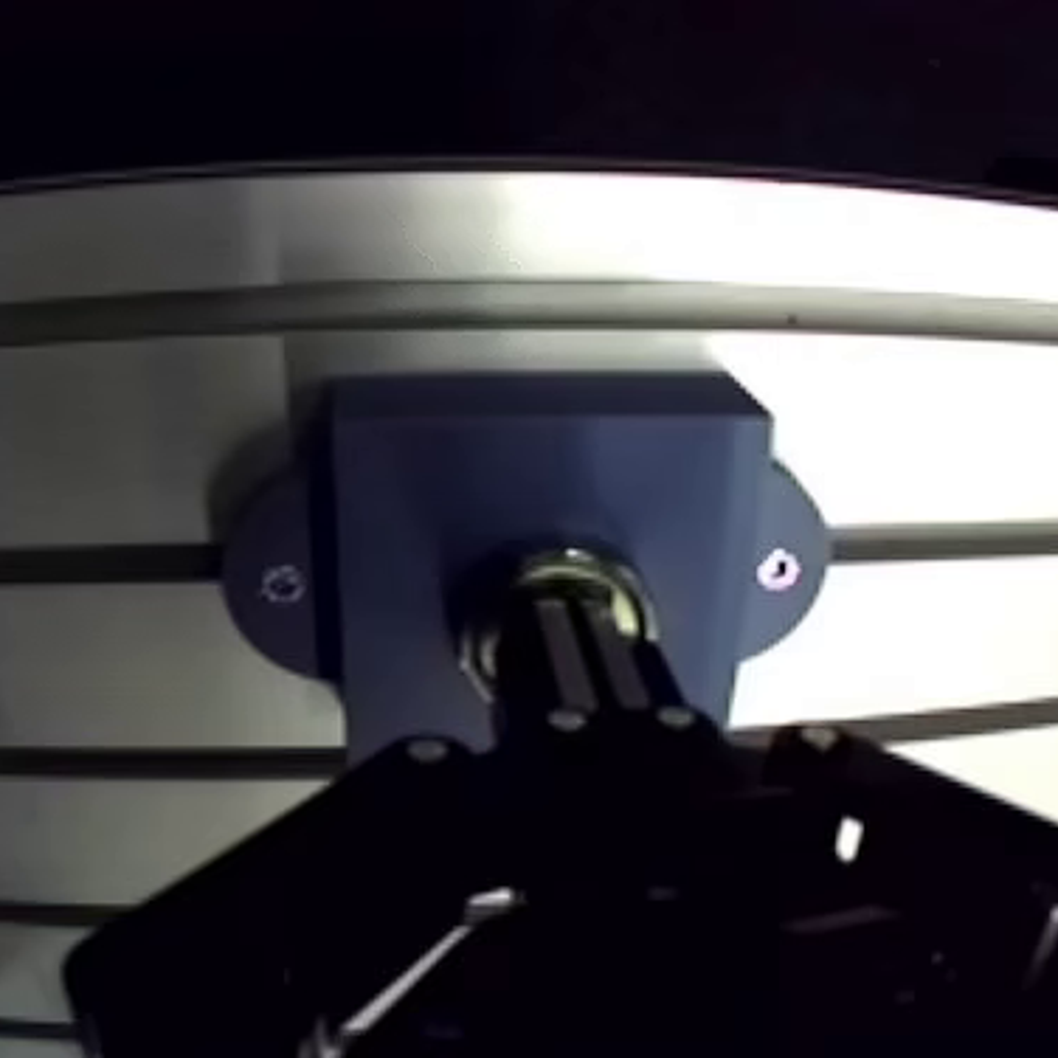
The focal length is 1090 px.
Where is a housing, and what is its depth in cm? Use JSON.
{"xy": [460, 479], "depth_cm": 17.7}
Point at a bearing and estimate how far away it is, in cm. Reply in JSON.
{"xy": [550, 583], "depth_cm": 17.7}
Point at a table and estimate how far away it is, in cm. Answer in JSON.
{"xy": [997, 423], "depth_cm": 20.0}
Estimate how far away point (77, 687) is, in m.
0.223
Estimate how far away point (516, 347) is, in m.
0.192
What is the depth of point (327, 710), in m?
0.226
